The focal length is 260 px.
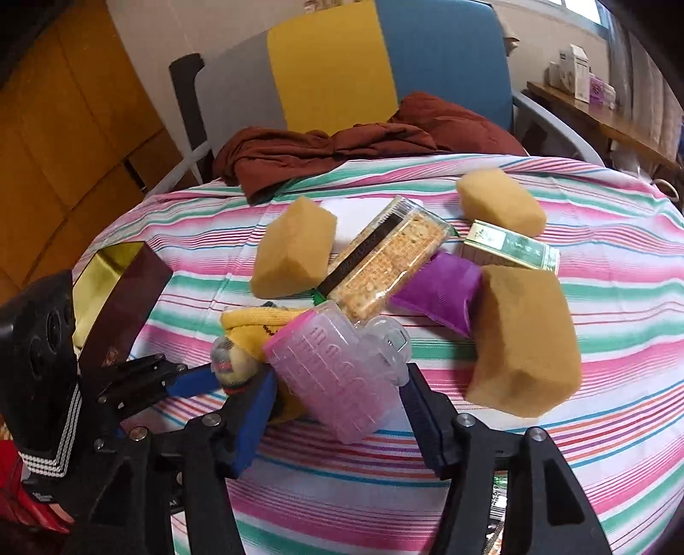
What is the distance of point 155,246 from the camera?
1.043 feet

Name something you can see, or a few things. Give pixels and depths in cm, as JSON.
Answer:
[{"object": "dark red box", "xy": [124, 299], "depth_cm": 20.6}, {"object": "pink container", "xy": [338, 376], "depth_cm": 10.6}, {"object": "cracker packet", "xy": [389, 261], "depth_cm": 16.6}, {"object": "big sponge", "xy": [522, 342], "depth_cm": 8.8}]

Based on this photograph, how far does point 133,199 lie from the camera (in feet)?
3.088

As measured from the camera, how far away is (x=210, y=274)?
24.1 centimetres

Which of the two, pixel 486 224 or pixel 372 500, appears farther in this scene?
pixel 486 224

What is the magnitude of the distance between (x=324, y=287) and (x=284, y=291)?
3.3 centimetres

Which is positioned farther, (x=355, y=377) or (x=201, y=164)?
(x=201, y=164)

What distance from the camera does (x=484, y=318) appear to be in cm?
12.1

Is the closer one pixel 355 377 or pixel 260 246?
pixel 355 377

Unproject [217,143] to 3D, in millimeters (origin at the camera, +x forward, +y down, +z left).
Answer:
(843, -624, 480)

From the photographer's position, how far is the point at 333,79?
1.939 ft

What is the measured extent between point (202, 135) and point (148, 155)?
15.86 inches

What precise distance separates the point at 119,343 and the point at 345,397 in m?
0.249

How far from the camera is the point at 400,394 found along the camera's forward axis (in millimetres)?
105

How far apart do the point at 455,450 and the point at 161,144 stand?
165.8cm

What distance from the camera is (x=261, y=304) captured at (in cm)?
20.3

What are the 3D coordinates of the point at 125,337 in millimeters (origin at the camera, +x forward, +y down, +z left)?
(209, 42, 222)

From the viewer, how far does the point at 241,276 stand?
228 mm
